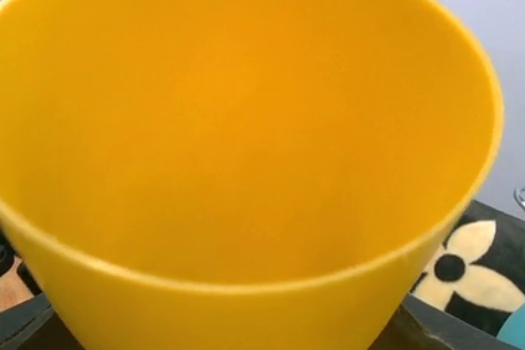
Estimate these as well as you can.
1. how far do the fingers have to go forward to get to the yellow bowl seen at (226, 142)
Roughly 17mm.
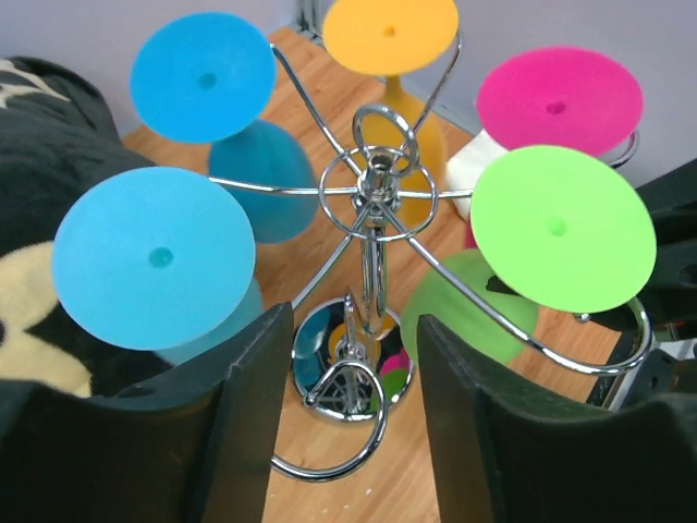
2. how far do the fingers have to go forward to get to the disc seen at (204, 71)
Roughly 131mm.
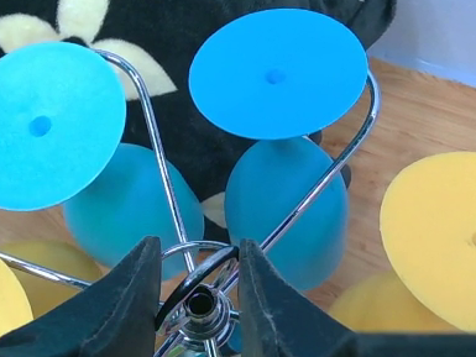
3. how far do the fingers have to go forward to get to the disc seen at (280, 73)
Roughly 89mm.
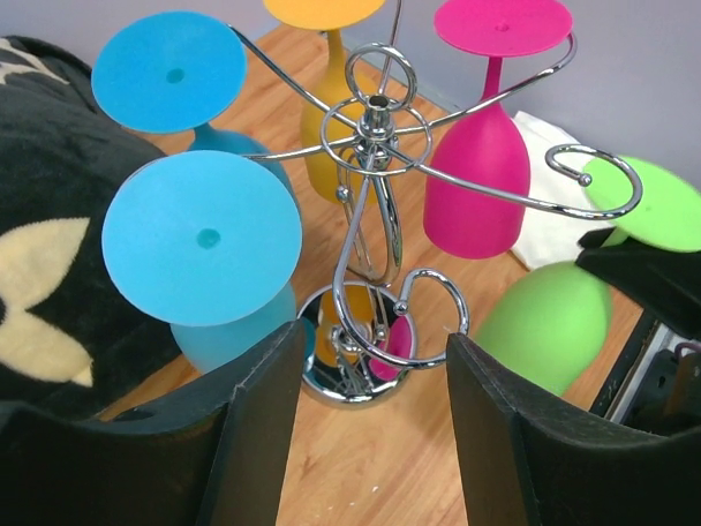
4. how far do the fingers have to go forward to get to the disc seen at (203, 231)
Roughly 48mm.
